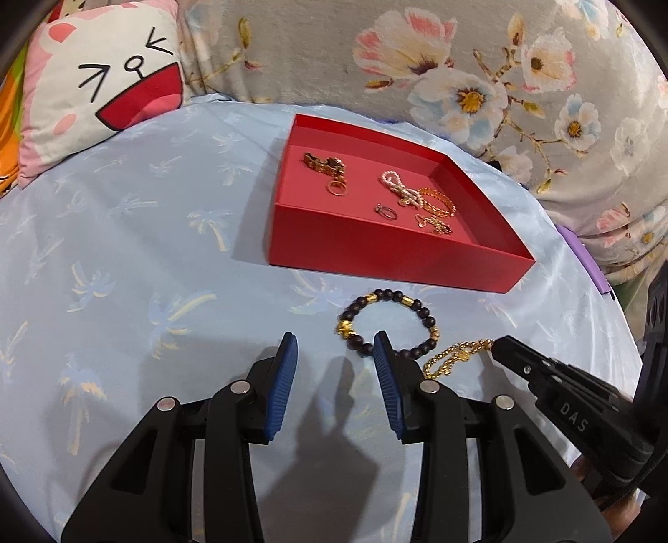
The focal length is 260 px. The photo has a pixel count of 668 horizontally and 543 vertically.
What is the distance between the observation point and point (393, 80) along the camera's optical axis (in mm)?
399

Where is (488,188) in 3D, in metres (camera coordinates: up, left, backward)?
(0.160, -0.296, -0.411)

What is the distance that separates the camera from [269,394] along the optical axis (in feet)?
0.247

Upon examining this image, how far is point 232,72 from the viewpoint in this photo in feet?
1.253

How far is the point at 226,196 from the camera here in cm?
21.5

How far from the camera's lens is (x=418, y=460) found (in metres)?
0.106

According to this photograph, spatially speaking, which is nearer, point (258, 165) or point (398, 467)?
point (398, 467)

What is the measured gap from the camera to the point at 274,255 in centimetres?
16.6

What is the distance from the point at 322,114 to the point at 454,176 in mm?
275

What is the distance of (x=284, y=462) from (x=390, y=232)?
0.142 meters

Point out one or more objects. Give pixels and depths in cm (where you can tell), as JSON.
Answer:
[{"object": "white cushion", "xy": [104, 92]}, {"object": "pale blue cloth", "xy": [125, 259], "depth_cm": 13.8}, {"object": "grey drape", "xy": [417, 62], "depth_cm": 35.5}]

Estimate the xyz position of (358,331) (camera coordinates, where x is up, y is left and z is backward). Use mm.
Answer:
(-37, -15, -155)

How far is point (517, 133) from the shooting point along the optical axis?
429 mm

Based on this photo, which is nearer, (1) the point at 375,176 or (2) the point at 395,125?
(1) the point at 375,176

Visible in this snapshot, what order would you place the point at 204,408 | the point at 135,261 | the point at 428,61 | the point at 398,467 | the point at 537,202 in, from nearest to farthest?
the point at 204,408
the point at 398,467
the point at 135,261
the point at 428,61
the point at 537,202

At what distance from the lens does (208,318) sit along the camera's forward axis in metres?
0.133

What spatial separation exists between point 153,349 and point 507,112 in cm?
68.5

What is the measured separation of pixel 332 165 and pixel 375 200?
0.068m
